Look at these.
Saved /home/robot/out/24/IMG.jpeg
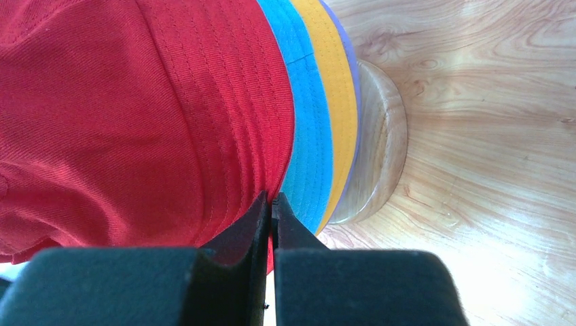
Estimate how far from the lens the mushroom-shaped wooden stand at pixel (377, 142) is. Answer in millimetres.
around 232 millimetres
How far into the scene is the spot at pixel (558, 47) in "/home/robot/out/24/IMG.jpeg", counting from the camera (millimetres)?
around 146 millimetres
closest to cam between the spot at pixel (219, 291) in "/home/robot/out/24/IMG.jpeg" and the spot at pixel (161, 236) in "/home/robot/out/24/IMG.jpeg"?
the spot at pixel (219, 291) in "/home/robot/out/24/IMG.jpeg"
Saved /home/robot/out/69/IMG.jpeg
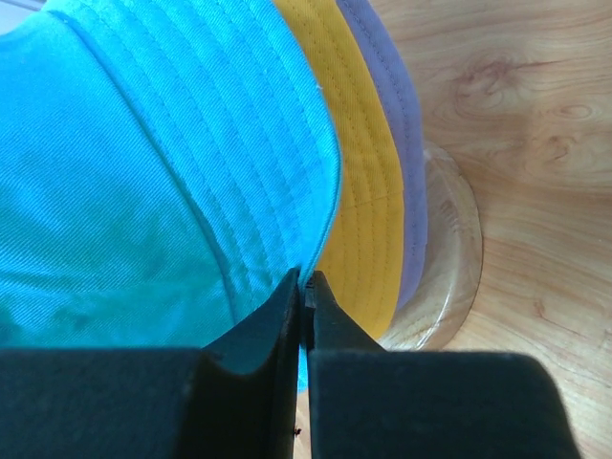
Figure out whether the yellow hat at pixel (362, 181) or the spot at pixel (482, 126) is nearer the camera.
the yellow hat at pixel (362, 181)
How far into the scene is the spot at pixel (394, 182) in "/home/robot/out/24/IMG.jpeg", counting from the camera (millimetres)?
around 228 millimetres
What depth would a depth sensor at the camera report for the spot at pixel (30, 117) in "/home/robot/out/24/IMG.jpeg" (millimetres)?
around 118 millimetres
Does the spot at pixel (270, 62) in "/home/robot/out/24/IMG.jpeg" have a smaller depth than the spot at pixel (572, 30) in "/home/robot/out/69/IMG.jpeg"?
yep
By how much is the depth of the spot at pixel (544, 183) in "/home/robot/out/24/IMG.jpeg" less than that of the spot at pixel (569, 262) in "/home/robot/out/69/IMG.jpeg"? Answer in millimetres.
31 millimetres
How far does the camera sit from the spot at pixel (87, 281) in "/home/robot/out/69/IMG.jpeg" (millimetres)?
around 150 millimetres
